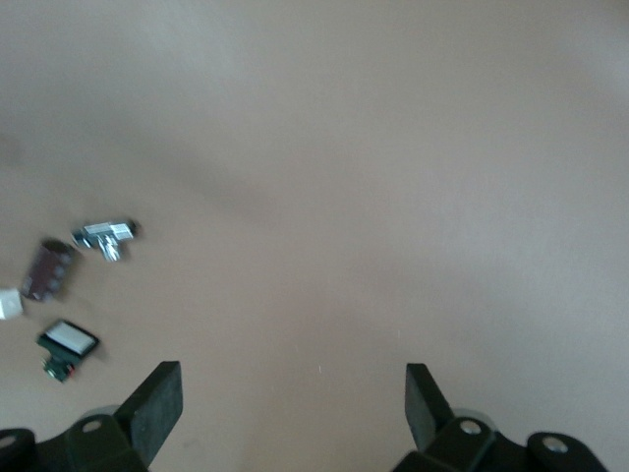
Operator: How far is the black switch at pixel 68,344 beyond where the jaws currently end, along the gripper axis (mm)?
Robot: roughly 229 mm
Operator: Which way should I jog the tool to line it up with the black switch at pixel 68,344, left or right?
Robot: left
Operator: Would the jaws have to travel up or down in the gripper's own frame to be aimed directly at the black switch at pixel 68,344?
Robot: down
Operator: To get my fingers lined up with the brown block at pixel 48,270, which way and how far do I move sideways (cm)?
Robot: 26.5 cm left
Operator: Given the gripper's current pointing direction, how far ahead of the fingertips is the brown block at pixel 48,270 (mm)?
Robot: roughly 223 mm
